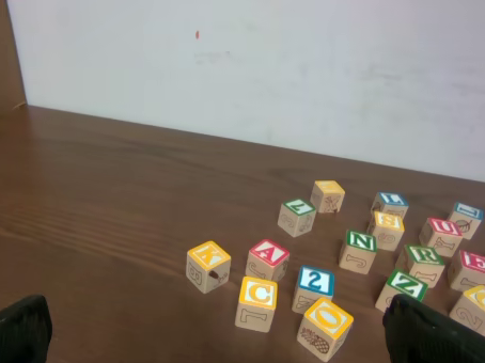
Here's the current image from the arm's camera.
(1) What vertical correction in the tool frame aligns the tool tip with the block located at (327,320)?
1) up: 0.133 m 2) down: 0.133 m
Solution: 2
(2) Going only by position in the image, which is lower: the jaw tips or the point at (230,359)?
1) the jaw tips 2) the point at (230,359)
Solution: 2
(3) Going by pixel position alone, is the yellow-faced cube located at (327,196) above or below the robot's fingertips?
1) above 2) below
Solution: 1
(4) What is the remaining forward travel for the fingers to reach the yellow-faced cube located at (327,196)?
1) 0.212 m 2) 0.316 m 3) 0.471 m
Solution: 2
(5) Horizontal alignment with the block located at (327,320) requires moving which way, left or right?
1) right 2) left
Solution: 1
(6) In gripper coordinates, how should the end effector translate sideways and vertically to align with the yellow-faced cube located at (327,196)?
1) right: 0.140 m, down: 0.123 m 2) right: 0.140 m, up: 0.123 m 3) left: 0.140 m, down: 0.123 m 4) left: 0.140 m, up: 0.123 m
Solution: 1
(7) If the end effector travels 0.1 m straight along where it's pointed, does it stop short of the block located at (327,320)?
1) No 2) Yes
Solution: 2
